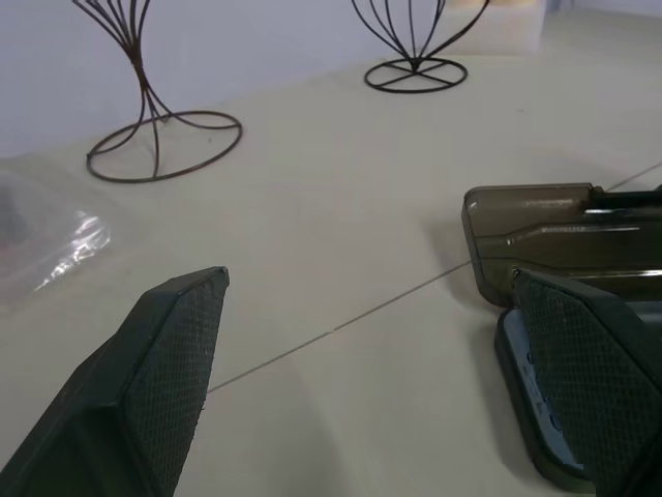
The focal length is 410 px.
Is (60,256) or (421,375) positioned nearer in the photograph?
(421,375)

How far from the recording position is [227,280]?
103mm

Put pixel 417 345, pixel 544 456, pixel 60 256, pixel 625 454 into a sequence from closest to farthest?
pixel 625 454
pixel 544 456
pixel 417 345
pixel 60 256

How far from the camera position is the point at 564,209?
0.24 meters

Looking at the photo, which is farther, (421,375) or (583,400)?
(421,375)

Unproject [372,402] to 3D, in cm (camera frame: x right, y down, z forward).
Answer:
(1.8, 6.8, 18.2)

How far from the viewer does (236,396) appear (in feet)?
0.63

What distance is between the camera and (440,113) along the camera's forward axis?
16.11 inches

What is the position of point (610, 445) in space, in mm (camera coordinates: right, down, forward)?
(45, 32, 65)

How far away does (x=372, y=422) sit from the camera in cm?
17.4

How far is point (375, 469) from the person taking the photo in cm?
15.9

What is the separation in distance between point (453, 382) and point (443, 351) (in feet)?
0.06

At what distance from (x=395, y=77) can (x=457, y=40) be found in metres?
0.10

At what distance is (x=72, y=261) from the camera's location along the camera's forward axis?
283 millimetres

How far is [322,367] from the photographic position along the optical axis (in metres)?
0.20

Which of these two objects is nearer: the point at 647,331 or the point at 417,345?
the point at 647,331

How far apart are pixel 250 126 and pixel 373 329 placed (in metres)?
0.30

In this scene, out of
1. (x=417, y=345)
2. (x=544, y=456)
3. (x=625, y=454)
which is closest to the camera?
(x=625, y=454)

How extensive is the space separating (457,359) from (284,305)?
9.7 cm

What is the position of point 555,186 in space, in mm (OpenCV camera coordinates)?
(134, -38, 242)

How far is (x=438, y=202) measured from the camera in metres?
0.29

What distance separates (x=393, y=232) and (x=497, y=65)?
35.0 centimetres

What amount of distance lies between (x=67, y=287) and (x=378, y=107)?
334mm
